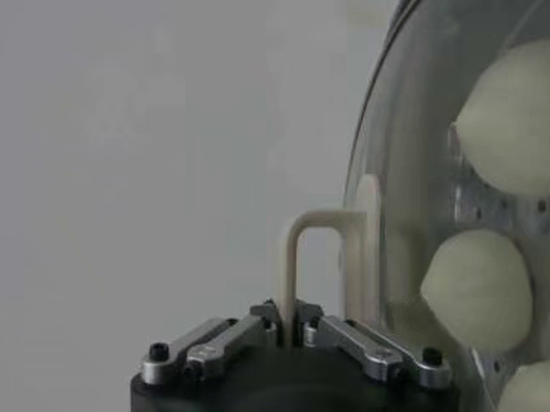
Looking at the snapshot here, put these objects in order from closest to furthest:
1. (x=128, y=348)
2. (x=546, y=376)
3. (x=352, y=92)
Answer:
(x=546, y=376), (x=128, y=348), (x=352, y=92)

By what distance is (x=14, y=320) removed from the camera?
0.478 meters

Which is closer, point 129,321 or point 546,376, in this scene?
point 546,376

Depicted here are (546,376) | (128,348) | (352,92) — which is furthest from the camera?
(352,92)

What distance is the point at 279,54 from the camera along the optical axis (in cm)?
54.3

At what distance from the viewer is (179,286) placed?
1.634 ft

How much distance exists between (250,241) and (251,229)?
0.046ft

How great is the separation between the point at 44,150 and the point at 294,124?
0.311 m

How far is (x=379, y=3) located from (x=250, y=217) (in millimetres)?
344

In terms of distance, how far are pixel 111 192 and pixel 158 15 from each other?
9.58 inches

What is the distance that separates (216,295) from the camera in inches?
19.51

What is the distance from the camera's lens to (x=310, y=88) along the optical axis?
53.5cm

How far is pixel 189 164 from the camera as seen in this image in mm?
510

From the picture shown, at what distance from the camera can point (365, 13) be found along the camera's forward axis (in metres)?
0.563

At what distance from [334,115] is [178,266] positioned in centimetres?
27.2

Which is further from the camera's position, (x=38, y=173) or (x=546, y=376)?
(x=38, y=173)

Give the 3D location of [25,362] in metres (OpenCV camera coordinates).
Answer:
(-0.290, 0.182, 0.474)

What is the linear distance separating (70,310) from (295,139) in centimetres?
34.4

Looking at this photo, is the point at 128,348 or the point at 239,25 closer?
the point at 128,348

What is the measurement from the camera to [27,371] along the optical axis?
472 mm

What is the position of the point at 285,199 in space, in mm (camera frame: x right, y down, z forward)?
(13, -8, 508)

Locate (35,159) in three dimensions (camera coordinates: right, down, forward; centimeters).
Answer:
(-29.4, -5.7, 50.3)

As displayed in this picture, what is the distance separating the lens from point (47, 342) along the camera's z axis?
0.481m
